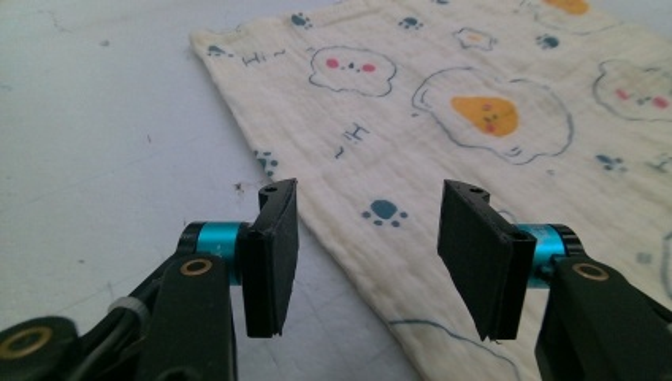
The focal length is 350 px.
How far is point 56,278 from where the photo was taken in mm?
127

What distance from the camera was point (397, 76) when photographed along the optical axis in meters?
0.212

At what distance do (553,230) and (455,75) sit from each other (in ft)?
0.529

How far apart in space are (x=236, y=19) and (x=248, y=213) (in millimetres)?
168

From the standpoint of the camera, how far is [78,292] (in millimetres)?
124

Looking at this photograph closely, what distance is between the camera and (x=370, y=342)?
11.9cm

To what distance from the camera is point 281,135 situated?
17.7 cm

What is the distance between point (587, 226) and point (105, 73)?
0.877ft

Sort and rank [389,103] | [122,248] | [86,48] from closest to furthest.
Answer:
[122,248]
[389,103]
[86,48]

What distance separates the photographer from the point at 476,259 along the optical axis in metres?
0.083

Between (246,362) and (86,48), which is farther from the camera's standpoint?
(86,48)

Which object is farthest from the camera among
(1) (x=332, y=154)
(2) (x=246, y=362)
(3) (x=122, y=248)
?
(1) (x=332, y=154)

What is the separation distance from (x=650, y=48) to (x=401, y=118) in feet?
0.683

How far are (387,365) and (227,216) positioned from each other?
8.5 cm

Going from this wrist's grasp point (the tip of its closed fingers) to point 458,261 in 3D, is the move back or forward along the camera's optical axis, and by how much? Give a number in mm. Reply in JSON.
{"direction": "back", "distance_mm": 21}

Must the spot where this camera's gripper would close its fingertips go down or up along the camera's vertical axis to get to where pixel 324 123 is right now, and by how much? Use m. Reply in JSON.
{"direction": "up", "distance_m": 0.043}

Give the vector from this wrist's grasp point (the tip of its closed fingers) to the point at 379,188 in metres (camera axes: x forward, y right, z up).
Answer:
(0.046, 0.010, 0.009)

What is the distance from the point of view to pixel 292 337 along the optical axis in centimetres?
11.9

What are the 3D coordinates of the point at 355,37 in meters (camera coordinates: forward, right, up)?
(0.238, 0.013, 0.106)

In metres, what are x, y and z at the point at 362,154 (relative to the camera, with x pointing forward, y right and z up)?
(0.171, 0.013, 0.018)

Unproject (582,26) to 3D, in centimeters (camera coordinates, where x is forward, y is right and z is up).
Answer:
(26.3, 19.0, 12.6)

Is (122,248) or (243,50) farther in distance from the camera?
(243,50)

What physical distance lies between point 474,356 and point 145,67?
0.228 meters

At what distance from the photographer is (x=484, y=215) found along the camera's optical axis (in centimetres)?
8.1

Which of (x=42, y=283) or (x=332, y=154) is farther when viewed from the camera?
(x=332, y=154)

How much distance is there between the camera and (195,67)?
21.0cm

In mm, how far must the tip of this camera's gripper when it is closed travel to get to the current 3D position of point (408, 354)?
51
